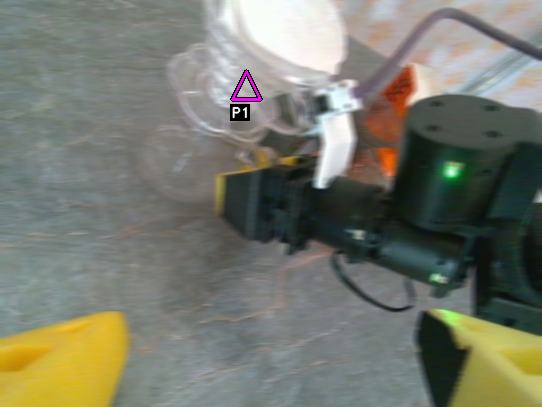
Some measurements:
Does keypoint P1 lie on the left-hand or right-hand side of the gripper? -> left
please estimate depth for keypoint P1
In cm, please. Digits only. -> 21.4
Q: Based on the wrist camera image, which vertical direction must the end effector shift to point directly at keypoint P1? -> up
